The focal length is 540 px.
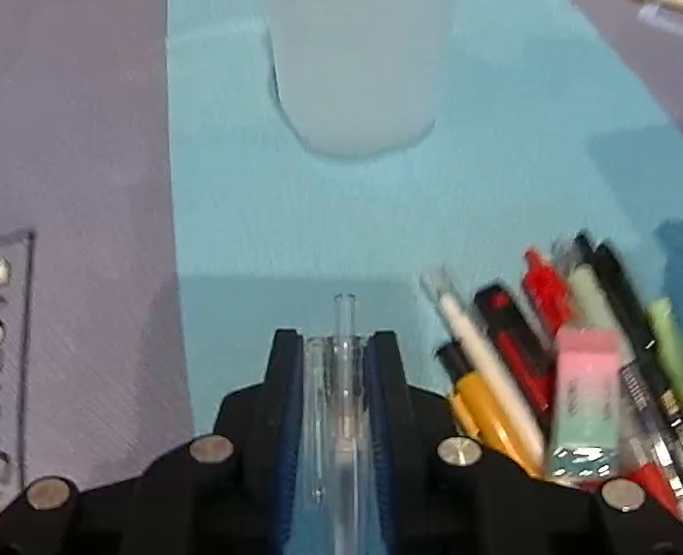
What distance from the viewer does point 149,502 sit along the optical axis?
0.07m

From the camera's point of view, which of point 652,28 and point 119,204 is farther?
point 652,28

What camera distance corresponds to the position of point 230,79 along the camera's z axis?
246 mm

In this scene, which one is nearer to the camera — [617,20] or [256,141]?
[256,141]

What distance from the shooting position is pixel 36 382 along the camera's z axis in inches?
6.54

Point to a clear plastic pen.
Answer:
(339, 482)

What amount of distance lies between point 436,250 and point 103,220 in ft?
0.44

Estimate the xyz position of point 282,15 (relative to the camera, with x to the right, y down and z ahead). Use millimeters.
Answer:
(-21, -93, 173)

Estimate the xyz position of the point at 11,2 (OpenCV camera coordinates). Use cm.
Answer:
(-24.5, -19.4, 29.8)

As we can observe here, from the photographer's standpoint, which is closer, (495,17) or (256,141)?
(256,141)

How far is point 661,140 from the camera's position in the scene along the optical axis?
0.23 metres

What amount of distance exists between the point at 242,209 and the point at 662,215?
181 mm

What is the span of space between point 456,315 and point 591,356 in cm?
4.8

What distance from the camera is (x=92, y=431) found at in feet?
0.52

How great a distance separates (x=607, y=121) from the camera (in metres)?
0.23

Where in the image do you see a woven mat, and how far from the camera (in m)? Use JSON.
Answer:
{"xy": [60, 133], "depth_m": 0.227}

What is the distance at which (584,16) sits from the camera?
284 millimetres

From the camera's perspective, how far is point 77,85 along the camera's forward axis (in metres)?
0.24

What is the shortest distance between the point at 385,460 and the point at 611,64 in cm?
27.3
